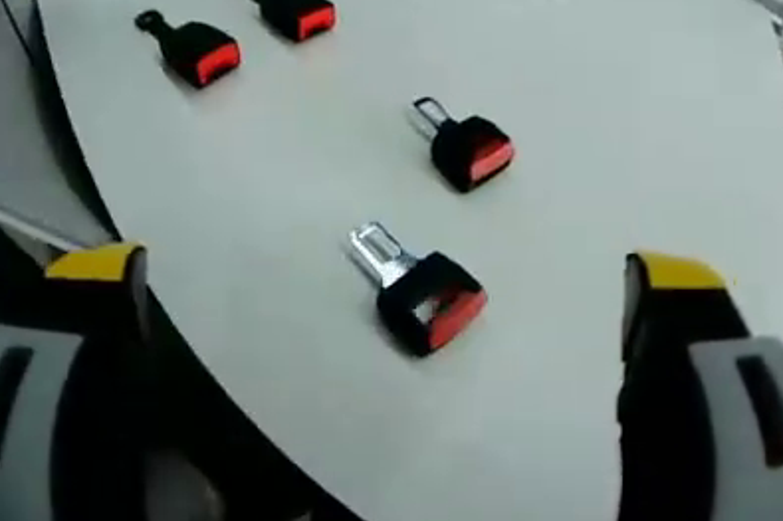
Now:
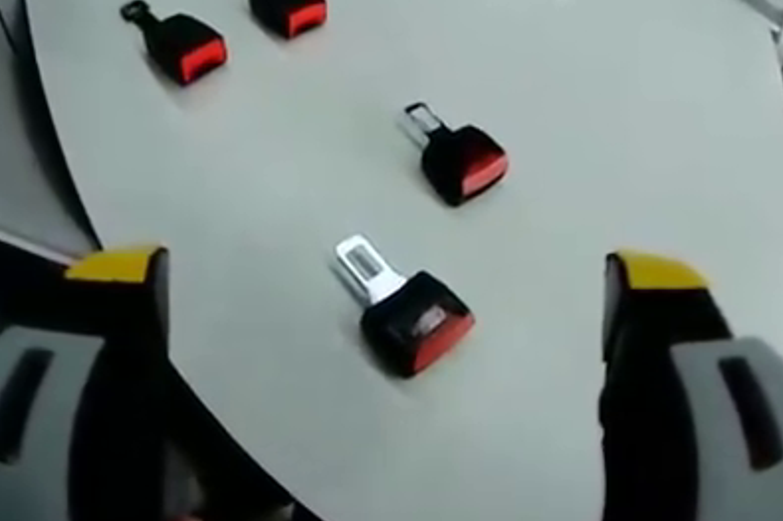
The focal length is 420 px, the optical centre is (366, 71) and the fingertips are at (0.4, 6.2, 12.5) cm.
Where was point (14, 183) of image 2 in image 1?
[35, 178]
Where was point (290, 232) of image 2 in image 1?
[305, 222]
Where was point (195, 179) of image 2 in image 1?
[213, 174]
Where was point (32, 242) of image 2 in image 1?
[51, 234]
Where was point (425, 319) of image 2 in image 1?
[439, 298]
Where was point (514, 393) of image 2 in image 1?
[530, 369]
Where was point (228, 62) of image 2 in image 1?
[242, 65]
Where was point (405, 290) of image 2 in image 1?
[418, 270]
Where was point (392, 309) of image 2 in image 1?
[406, 290]
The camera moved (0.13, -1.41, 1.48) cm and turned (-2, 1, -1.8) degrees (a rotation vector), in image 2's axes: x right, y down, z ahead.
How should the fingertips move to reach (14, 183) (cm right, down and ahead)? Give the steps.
Same point in image 1: (35, 178)
Lens distortion: too large to triangulate
Depth ~ 20.0 cm
Right of the camera ~ -23.6 cm
Down from the camera ~ 7.5 cm
Offset = (right, down, depth) - fingertips = (-23.6, 7.5, 20.0) - (0.4, 6.2, 12.5) = (-24.0, 1.3, 7.5) cm
If I closed now, would that point be between the fingertips? no
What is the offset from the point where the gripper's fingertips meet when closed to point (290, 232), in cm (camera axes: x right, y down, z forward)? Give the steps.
Same point in image 1: (305, 222)
Lens distortion: too large to triangulate
Depth ~ 24.5 cm
Right of the camera ~ -4.7 cm
Down from the camera ~ 10.0 cm
Offset = (right, down, depth) - fingertips = (-4.7, 10.0, 24.5) - (0.4, 6.2, 12.5) = (-5.1, 3.8, 12.0) cm
If I closed now, would that point be between the fingertips? no
